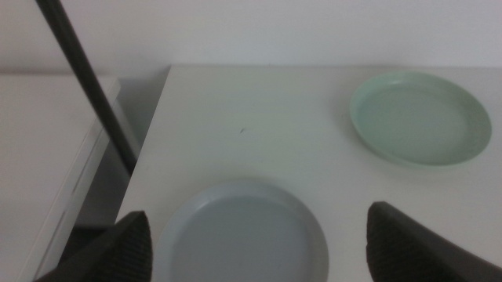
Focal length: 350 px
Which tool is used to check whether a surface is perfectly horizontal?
A spirit level.
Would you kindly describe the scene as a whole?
A pale green round dish rests toward the upper right of a white surface, and a grey round dish lies nearer the bottom of the view. A thin dark pole slants across the upper left, beside a gap between the white surface and another pale surface. Two dark, blurred shapes, probably the gripper's fingers, intrude at the bottom.
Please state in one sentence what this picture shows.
The picture shows a white surface with a pale green round dish and a grey round dish on it, seen between two dark, blurred shapes at the lower edge.
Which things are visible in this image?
A pale green round dish, a grey round dish, a white surface, a thin dark pole and two dark gripper-like shapes are visible.
hmm, the point at x=244, y=230... left of my hand or right?
Left
How far do the arm's fingertips sit from the thin dark pole at x=86, y=86? Round it.
0.36 metres
